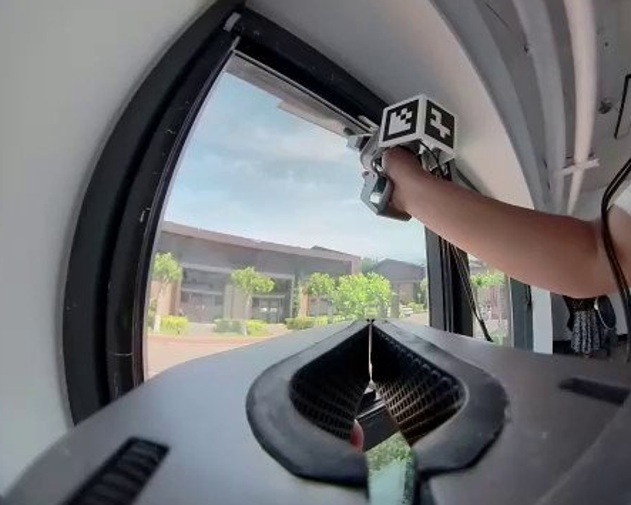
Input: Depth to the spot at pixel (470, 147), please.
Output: Maybe 696 mm.
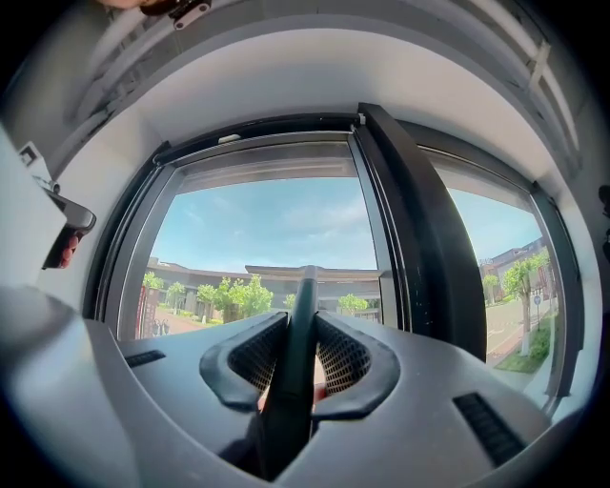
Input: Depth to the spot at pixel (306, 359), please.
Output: Maybe 76 mm.
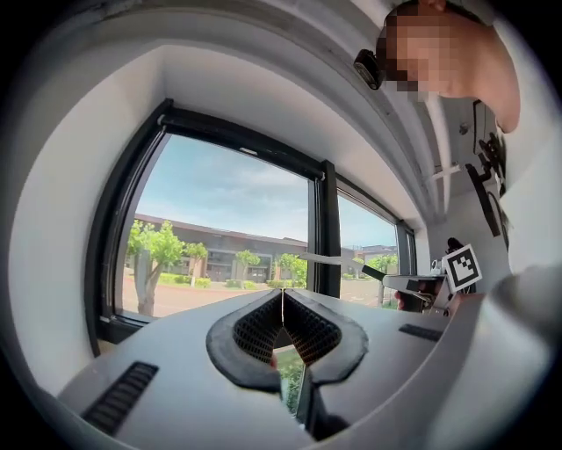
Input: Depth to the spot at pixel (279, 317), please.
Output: Maybe 99 mm.
